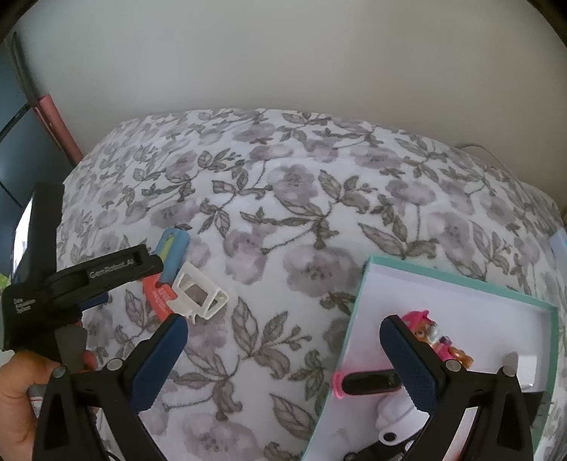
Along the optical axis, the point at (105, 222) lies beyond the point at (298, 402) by 16 cm.
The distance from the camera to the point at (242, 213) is 28 cm.
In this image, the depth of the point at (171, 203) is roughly 31 cm.
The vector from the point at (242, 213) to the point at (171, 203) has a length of 12 cm.
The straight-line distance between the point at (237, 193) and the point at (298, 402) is 24 cm.
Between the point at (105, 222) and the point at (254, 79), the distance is 40 cm.
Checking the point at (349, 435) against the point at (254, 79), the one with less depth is the point at (349, 435).
